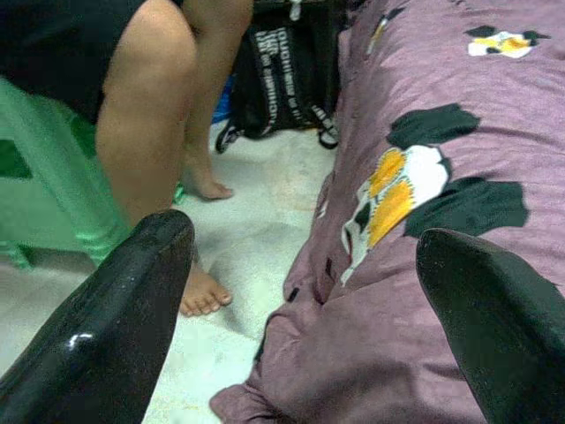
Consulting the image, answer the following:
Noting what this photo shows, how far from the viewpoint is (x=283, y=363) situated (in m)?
0.46

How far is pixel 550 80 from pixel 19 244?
3.444ft

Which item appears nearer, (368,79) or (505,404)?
(505,404)

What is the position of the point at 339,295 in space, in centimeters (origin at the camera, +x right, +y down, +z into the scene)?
(5.3, 8.5, 35.6)

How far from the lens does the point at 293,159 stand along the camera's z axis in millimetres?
1122

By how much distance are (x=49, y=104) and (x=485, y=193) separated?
656 millimetres

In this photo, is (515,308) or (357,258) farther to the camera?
(357,258)

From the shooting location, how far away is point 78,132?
0.66m

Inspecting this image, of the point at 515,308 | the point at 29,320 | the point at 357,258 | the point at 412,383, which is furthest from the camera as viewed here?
the point at 29,320

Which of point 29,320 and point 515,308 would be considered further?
point 29,320

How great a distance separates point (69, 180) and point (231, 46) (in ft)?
1.30

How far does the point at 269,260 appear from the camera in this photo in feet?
2.77

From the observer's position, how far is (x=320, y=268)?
0.62 meters

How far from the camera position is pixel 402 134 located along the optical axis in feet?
1.42

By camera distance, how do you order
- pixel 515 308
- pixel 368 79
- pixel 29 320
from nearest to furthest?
1. pixel 515 308
2. pixel 368 79
3. pixel 29 320

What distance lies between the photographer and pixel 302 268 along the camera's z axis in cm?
77.1

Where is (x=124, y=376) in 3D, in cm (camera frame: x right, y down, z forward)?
(-2.9, 3.0, 6.4)

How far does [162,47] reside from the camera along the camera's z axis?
425 millimetres

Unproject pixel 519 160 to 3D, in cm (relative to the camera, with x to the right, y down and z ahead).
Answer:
(22.1, -4.7, 33.7)

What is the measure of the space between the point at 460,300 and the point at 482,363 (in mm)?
14

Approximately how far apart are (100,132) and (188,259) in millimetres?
460

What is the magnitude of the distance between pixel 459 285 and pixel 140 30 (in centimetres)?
45.3

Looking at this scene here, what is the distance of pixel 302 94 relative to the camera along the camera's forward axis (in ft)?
3.75
